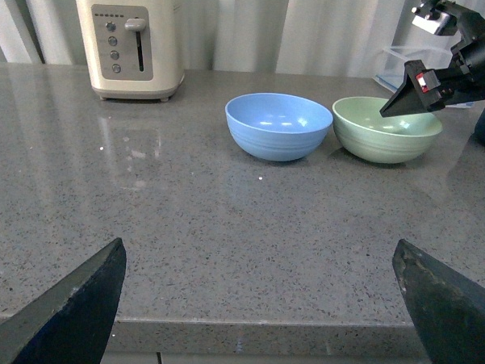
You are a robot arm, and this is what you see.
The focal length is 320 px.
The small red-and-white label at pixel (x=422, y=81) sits 0.37m from the gripper's fingertips.
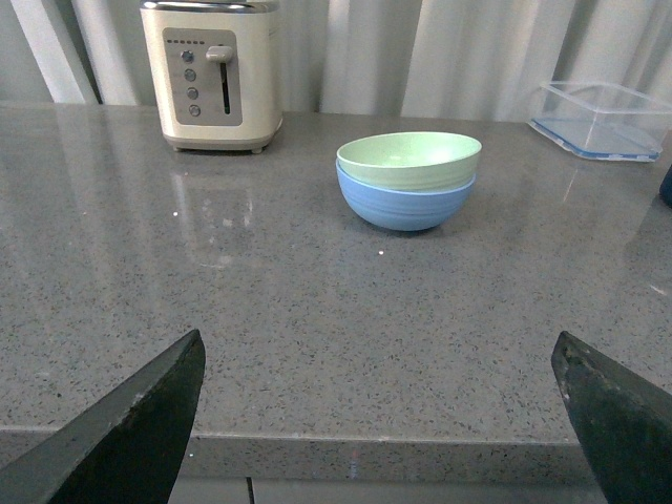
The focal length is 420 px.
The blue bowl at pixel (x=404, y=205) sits 0.27m from the gripper's fingertips.
